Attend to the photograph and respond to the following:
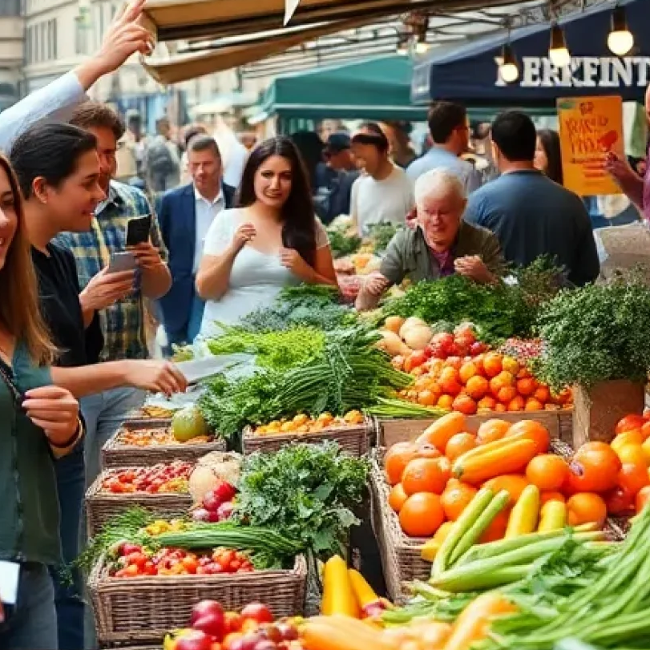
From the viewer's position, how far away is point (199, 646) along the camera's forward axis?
3777 mm

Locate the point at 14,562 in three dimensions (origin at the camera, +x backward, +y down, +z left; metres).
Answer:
(-4.25, 0.56, 0.73)

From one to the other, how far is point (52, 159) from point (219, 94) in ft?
158

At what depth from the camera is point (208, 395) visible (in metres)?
7.63

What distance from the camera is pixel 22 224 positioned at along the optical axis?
14.4 feet

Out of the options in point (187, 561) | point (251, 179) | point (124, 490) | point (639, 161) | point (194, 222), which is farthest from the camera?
point (639, 161)

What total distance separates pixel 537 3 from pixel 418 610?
13.4m

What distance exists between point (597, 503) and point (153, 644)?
1.31 m

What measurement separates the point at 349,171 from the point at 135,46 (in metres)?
13.9

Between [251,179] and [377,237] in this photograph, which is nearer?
[251,179]

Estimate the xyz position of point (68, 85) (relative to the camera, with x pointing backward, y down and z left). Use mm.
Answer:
(-6686, -887, 949)

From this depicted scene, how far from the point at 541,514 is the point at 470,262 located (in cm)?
394

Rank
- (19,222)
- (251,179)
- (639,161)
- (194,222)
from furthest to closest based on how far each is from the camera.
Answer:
(639,161) → (194,222) → (251,179) → (19,222)

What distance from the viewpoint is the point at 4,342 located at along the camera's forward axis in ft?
14.5

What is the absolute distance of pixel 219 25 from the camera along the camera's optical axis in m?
11.1

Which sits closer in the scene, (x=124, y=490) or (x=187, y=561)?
(x=187, y=561)

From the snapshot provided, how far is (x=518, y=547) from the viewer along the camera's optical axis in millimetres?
4211

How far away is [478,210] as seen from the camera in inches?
378

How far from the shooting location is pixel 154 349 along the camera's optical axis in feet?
45.3

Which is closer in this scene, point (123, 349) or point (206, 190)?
point (123, 349)

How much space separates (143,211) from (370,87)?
411 inches

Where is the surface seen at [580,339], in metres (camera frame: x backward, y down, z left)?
(-6.08, 0.05, -0.86)

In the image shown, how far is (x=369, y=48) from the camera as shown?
2697 cm
